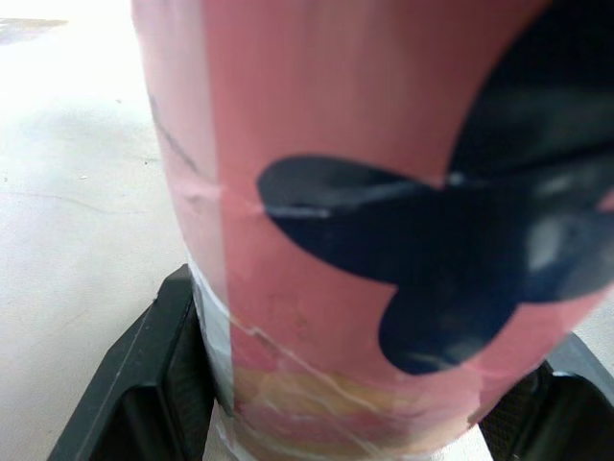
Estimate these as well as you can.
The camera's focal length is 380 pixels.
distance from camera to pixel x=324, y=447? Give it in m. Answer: 0.063
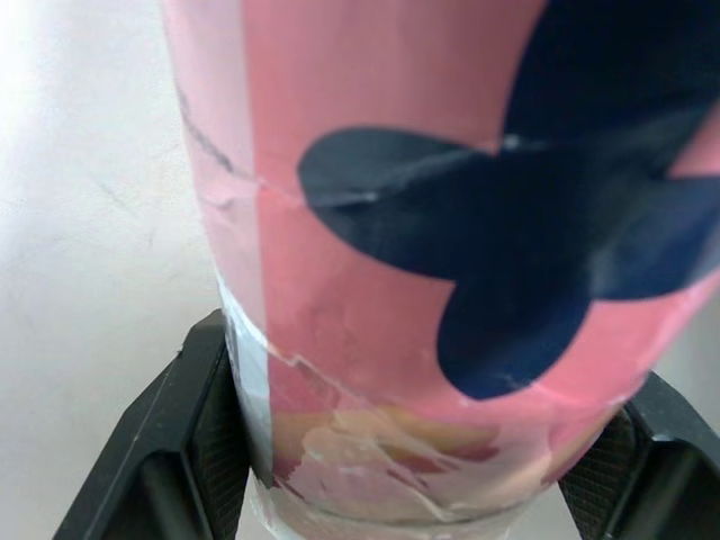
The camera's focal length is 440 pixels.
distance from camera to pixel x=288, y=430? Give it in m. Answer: 0.060
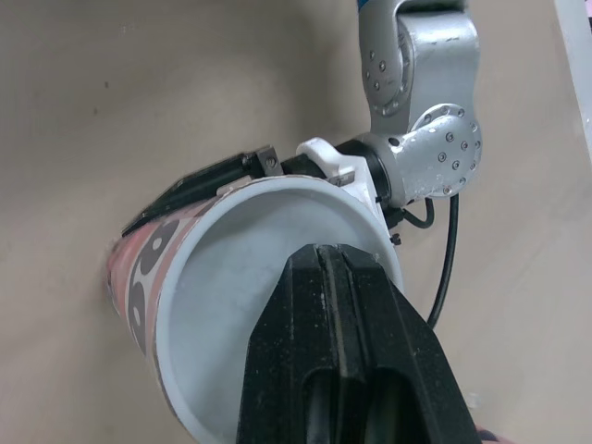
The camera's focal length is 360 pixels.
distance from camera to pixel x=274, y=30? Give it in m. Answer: 0.236
